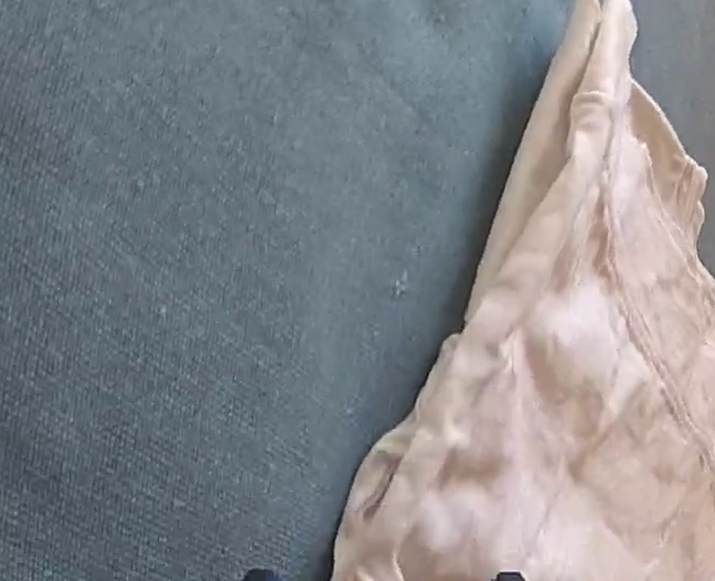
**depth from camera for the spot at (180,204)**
Around 0.149m.

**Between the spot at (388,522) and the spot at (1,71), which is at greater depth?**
The spot at (388,522).

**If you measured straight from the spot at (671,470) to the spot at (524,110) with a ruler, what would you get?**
Around 0.183m.

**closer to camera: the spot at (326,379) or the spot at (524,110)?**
The spot at (326,379).

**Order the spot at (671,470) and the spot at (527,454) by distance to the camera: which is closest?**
The spot at (527,454).

